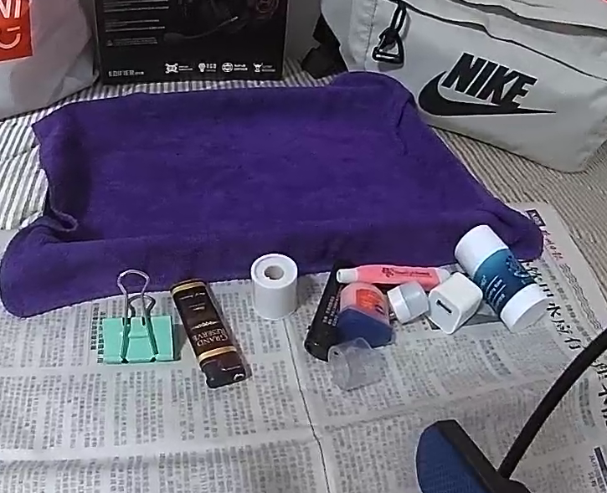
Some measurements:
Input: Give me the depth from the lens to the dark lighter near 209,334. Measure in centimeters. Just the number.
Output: 29.6
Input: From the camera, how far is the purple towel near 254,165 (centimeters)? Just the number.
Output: 43.8
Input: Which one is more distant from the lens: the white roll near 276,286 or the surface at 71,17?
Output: surface at 71,17
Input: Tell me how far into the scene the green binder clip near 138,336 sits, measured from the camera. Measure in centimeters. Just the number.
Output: 28.4
